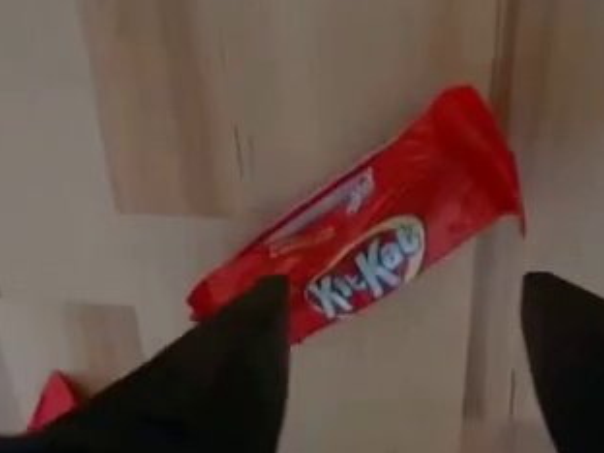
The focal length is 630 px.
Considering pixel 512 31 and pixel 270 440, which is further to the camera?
pixel 512 31

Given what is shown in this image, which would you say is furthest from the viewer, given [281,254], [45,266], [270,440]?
[45,266]

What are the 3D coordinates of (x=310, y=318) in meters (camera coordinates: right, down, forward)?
(0.002, 0.022, 0.153)

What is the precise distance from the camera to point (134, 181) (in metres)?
0.16

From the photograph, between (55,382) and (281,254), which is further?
(55,382)

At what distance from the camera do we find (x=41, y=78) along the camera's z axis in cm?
15.3

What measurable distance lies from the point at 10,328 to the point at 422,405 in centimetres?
12.3

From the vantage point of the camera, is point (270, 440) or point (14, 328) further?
point (14, 328)

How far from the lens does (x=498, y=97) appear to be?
134 mm

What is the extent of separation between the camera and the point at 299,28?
13.6 cm

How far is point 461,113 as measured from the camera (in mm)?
131

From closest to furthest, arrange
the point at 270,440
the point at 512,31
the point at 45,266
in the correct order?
the point at 270,440 → the point at 512,31 → the point at 45,266

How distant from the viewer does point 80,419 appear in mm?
64

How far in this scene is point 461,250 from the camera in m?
0.15

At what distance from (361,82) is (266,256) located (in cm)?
4.7

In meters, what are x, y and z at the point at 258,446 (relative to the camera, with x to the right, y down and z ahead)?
(-0.006, 0.029, 0.084)

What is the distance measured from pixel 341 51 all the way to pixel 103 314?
0.334ft

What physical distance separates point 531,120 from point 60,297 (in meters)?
0.14

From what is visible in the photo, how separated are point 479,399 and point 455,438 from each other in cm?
1.6

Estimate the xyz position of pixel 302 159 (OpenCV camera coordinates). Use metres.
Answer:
(0.000, -0.016, 0.150)

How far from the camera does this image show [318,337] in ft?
0.57

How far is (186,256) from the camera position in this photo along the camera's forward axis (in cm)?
16.9
